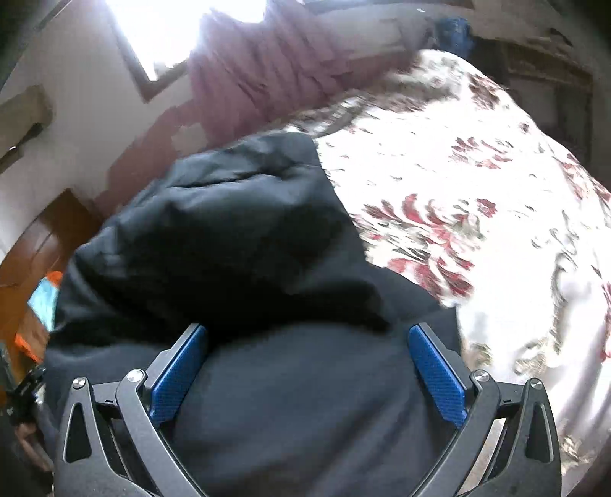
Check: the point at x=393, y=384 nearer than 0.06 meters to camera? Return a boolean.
False
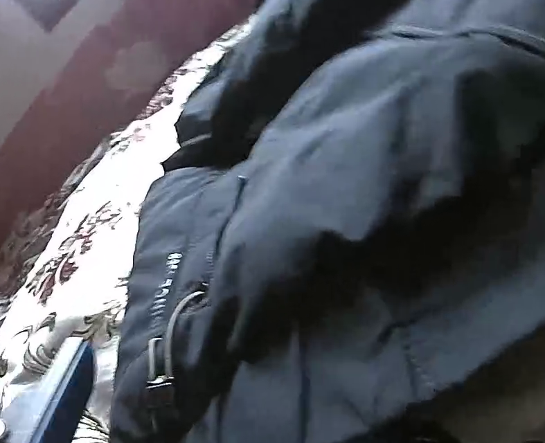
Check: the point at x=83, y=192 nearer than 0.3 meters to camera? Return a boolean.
False
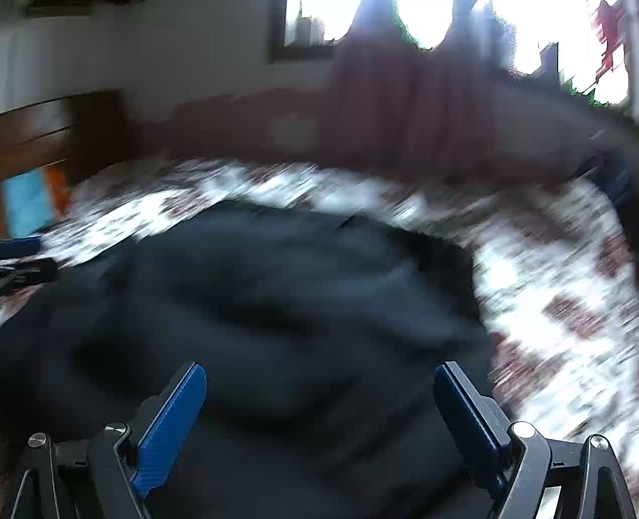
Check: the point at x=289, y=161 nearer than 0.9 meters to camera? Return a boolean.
False
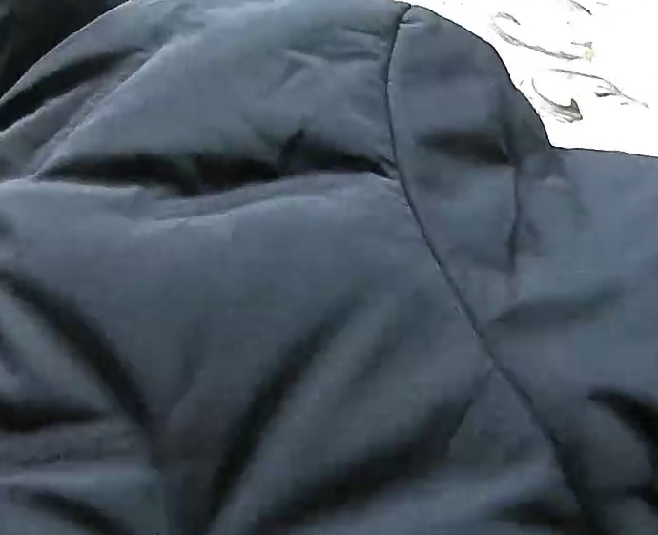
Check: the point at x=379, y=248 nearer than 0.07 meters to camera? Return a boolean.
False
